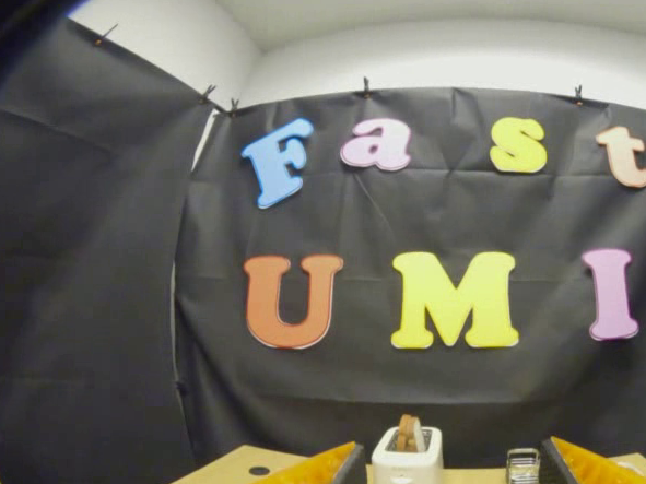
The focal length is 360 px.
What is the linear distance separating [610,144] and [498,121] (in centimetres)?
40.1

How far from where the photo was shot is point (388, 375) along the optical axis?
0.862m

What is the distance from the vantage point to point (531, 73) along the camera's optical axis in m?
1.148

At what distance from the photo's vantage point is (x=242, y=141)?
1371 mm

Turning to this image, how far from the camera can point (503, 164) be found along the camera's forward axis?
0.988 m

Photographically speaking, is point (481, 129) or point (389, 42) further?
point (389, 42)

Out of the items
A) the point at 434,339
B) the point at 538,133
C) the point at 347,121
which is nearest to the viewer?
the point at 434,339

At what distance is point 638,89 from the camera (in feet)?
3.170

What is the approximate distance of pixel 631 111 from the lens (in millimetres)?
916

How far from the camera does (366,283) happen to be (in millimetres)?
982

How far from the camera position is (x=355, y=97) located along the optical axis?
128.6 centimetres

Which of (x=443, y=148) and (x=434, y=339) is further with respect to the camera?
(x=443, y=148)

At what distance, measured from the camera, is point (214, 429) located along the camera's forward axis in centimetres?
98.8

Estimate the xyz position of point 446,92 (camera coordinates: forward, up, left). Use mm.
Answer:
(1166, 649, -387)

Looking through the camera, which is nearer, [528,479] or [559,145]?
[528,479]

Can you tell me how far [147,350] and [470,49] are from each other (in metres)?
1.799

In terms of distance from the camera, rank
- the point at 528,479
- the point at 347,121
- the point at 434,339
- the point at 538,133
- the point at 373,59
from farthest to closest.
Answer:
the point at 373,59
the point at 347,121
the point at 538,133
the point at 434,339
the point at 528,479

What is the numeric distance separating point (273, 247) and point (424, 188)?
19.80 inches

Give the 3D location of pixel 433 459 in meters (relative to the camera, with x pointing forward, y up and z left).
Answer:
(0.485, -0.425, -0.161)

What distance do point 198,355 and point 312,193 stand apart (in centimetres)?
69.0

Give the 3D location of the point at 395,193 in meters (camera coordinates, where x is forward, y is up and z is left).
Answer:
(1.058, 0.167, -0.208)

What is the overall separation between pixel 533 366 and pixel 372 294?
19.30 inches

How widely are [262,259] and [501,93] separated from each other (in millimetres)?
1048
